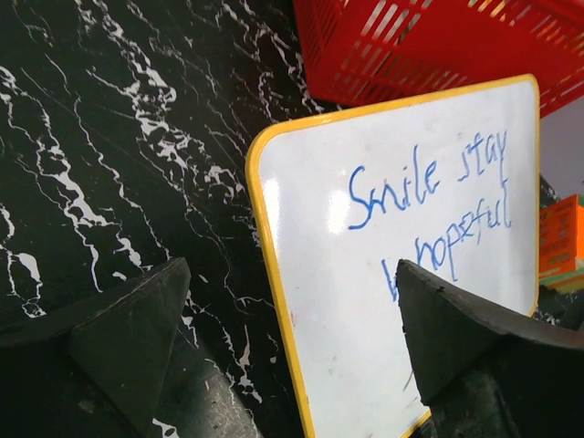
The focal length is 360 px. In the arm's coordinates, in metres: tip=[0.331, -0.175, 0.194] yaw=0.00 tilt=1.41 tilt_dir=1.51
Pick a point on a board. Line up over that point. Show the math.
Board: at (426, 180)
Spot straight below the gripper: (206, 347)
Gap right in the picture ≈ 0.130 m
Gap up in the picture ≈ 0.112 m
Picture right, in the arm's axes = (cos(yaw), sin(yaw)) = (cos(0.00), sin(0.00)) = (1.000, 0.000)
Picture up, in the arm's axes = (-sin(yaw), cos(yaw)) = (0.000, 1.000)
Move = gap right * picture right + gap up * picture up = 0.130 * (1.000, 0.000) + 0.112 * (0.000, 1.000) = (0.130, 0.112) m
Goal = tip + move = (0.331, -0.175) + (0.130, 0.112) = (0.461, -0.063) m
Length of the move = sqrt(0.130^2 + 0.112^2) = 0.172 m
Lined up before the move (within 0.02 m)? 0.172 >= 0.02, so no
